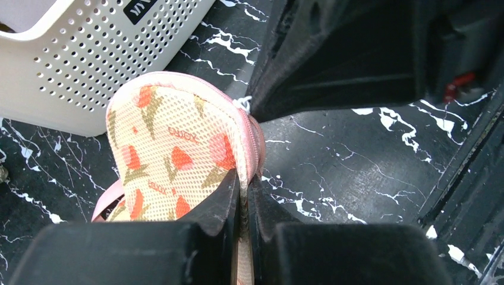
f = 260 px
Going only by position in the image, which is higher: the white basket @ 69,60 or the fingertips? The white basket @ 69,60.
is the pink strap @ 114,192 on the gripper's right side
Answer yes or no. No
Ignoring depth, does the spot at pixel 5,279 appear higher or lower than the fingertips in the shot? Lower.
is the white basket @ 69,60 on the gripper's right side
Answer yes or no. No
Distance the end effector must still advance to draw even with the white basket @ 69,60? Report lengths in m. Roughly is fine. 0.12 m forward.
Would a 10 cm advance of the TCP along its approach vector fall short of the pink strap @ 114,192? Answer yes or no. No
